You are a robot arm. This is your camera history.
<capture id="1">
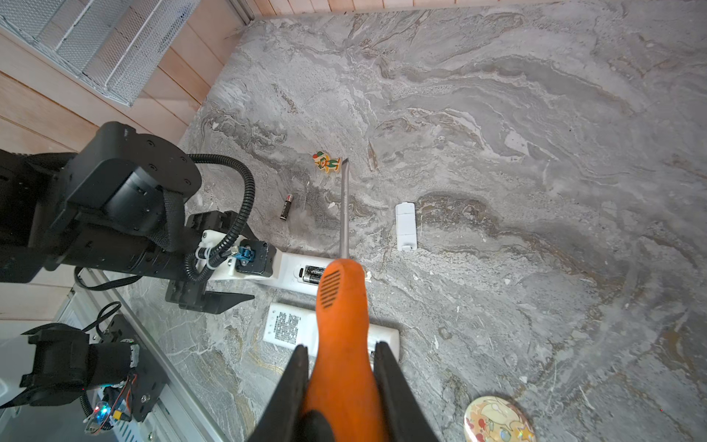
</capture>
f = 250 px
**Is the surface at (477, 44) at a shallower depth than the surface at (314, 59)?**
Yes.

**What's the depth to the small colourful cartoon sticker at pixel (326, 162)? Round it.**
Roughly 0.40 meters.

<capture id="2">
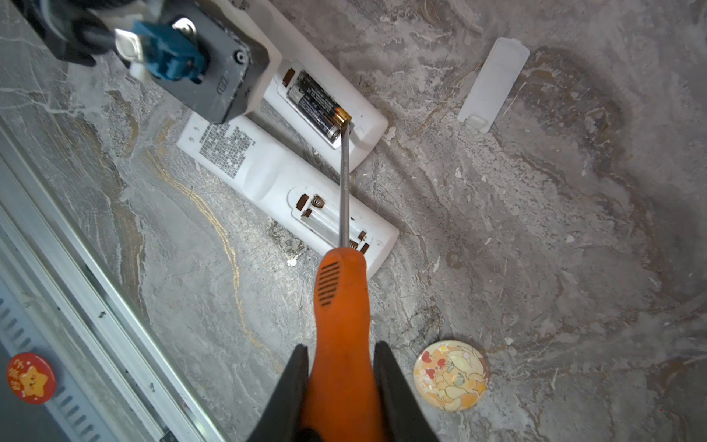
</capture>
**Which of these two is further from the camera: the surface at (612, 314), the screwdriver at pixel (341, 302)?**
The surface at (612, 314).

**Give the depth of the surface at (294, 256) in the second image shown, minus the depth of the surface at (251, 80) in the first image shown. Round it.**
-0.37 meters.

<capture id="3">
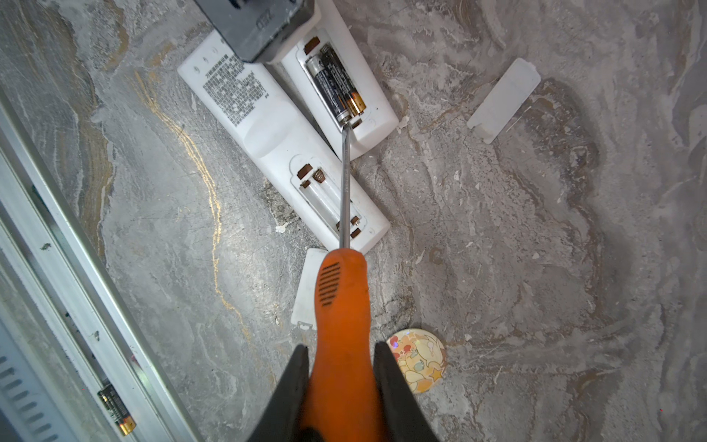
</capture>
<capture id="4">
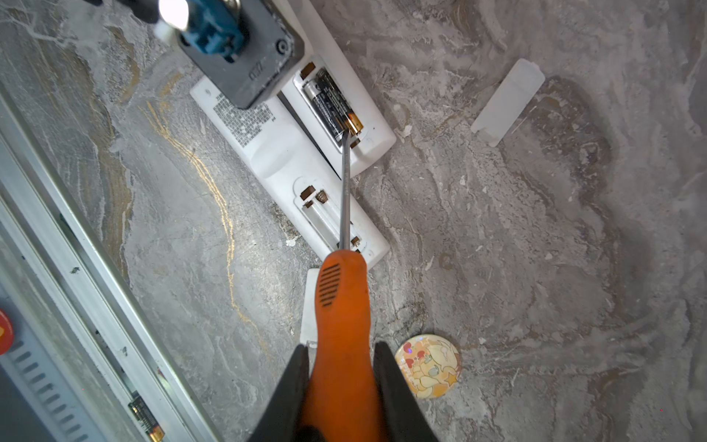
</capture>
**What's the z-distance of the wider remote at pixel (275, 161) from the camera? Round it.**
Roughly 0.18 meters.

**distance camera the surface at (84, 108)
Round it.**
Roughly 0.20 meters.

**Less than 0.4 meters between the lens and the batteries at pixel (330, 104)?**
Yes.

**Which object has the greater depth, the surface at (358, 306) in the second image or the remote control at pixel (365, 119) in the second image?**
The remote control at pixel (365, 119) in the second image.

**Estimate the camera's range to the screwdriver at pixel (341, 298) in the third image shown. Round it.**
Roughly 0.08 meters.

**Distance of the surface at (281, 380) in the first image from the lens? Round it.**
Roughly 0.07 meters.

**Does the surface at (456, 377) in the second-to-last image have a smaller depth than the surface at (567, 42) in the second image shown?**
No.

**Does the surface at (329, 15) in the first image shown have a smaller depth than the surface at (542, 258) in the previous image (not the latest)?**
No.

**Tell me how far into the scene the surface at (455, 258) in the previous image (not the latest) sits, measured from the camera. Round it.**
Roughly 0.21 meters.

